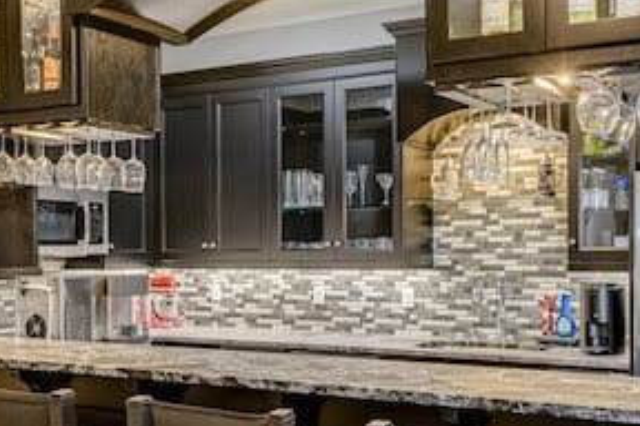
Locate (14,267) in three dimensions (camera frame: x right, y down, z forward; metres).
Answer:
(-1.28, 0.23, 3.88)

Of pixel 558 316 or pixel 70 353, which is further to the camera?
pixel 558 316

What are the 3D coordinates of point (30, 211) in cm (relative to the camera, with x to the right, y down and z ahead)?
(-126, 0, 401)

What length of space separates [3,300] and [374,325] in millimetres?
2223

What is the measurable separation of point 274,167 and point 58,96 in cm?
208

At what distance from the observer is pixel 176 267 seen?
5.83 metres

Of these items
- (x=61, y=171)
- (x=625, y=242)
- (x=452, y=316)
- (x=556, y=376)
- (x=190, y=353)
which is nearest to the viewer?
(x=556, y=376)

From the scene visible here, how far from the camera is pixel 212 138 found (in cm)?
564

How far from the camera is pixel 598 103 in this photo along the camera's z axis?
94.8 inches

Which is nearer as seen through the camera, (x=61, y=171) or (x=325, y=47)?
(x=61, y=171)

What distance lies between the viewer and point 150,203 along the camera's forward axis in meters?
5.91

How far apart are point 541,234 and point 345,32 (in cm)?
171

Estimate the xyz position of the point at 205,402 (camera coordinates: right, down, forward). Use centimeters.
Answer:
(-35, 59, 274)

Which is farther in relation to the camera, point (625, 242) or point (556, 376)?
point (625, 242)

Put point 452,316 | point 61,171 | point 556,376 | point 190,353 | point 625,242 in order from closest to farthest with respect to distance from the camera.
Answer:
1. point 556,376
2. point 190,353
3. point 61,171
4. point 625,242
5. point 452,316

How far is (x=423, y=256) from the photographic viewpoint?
5.01 meters

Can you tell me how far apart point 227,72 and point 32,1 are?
210cm

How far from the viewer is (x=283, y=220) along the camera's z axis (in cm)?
533

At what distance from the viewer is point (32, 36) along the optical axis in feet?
11.7

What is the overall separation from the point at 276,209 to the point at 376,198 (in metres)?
0.66

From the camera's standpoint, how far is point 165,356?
280 cm

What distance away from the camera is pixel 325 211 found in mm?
5166

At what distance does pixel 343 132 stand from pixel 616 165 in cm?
161
